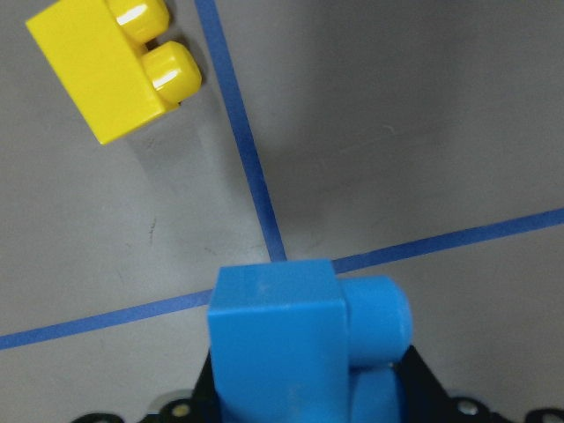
nearer the camera, pixel [340, 342] or pixel [283, 169] = pixel [340, 342]
pixel [133, 138] depth value (inches) = 9.3
pixel [515, 159] observed depth (inches) = 9.4
